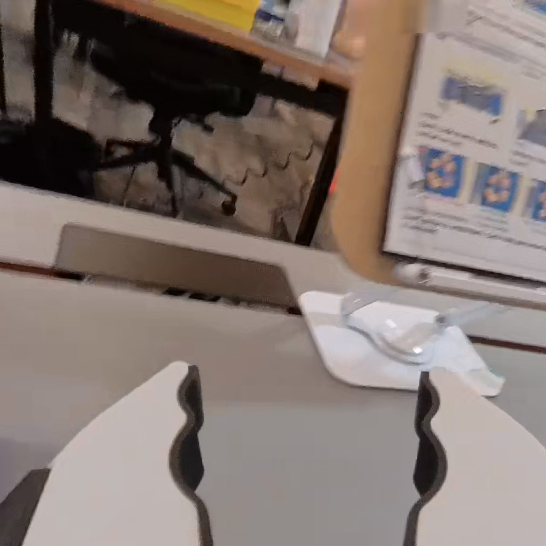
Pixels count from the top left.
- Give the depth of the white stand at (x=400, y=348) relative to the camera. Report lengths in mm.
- 562 millimetres.
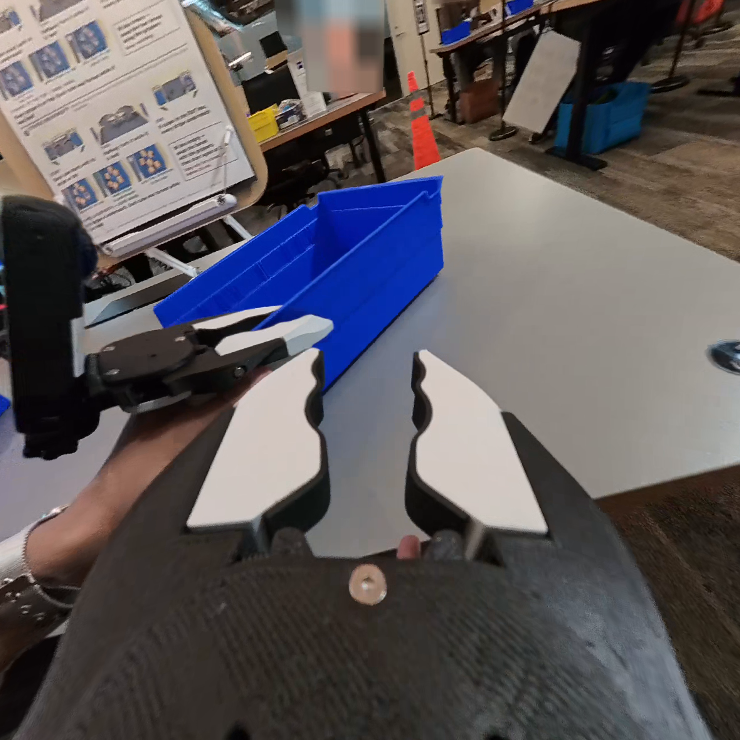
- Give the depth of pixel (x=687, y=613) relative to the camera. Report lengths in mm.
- 616 millimetres.
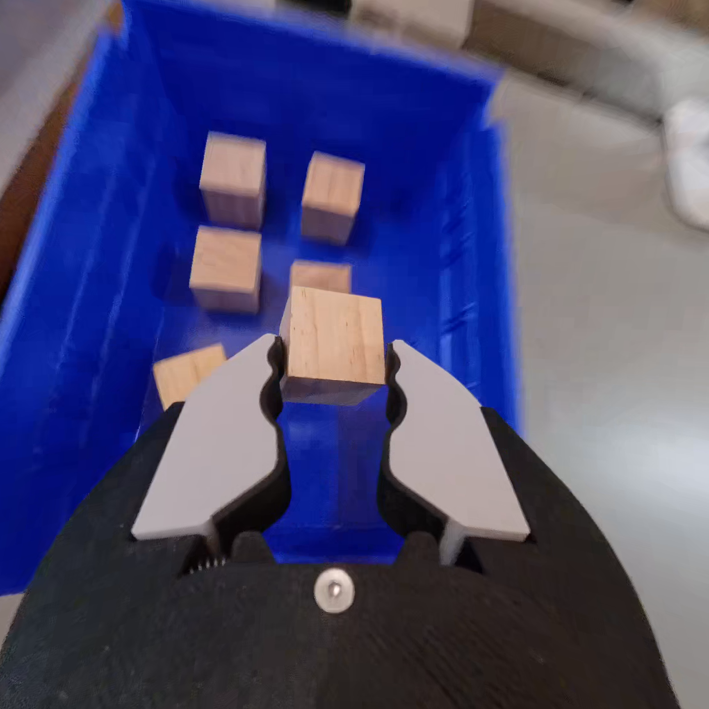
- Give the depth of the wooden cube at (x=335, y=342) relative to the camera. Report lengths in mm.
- 126 millimetres.
